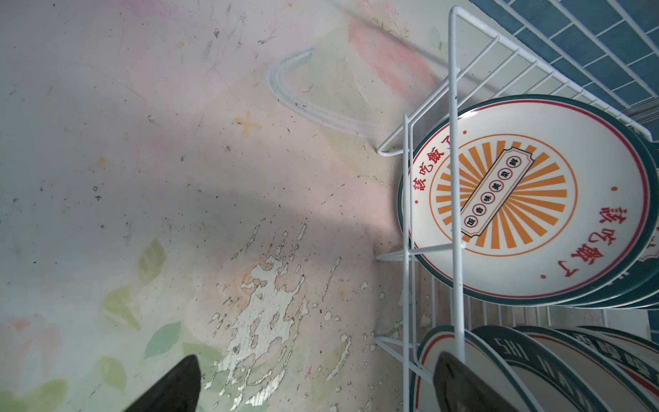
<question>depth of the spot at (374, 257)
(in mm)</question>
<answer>Somewhere near 258 mm.</answer>
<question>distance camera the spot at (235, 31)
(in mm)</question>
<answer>About 242 mm.</answer>
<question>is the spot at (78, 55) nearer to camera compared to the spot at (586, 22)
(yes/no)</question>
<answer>yes</answer>
